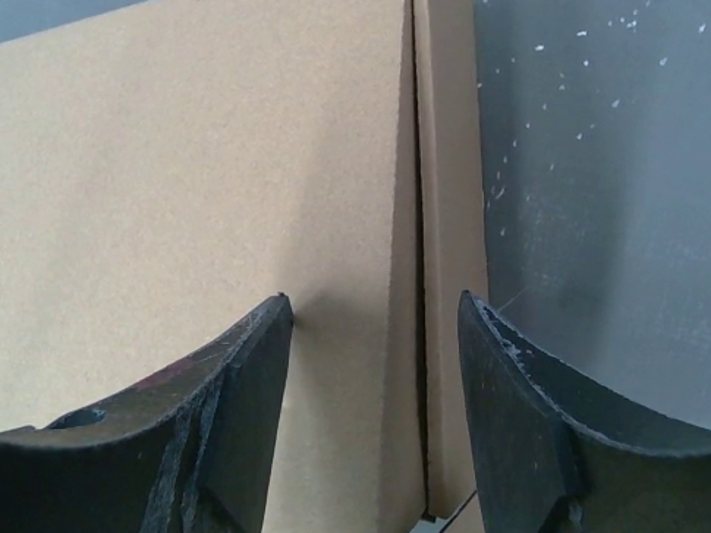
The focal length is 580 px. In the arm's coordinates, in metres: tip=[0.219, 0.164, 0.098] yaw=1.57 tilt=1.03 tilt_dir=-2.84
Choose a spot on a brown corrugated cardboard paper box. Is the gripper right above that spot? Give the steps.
Brown corrugated cardboard paper box: at (142, 169)
Where the gripper would land: (374, 306)
Error right in the picture ≈ -0.082 m
Error up in the picture ≈ 0.042 m
Picture right, in the arm's axes = (cos(yaw), sin(yaw)) = (cos(1.57), sin(1.57)) = (0.001, 1.000)
Picture up, in the arm's axes = (-sin(yaw), cos(yaw)) = (-1.000, 0.001)
Move = error right * picture right + error up * picture up = -0.082 * (0.001, 1.000) + 0.042 * (-1.000, 0.001) = (-0.042, -0.082) m
Target = tip + move = (0.219, 0.164) + (-0.042, -0.082) = (0.177, 0.082) m
Distance to move = sqrt((-0.042)^2 + (-0.082)^2) = 0.092 m
Lined up (within 0.02 m)? 0.092 >= 0.02, so no
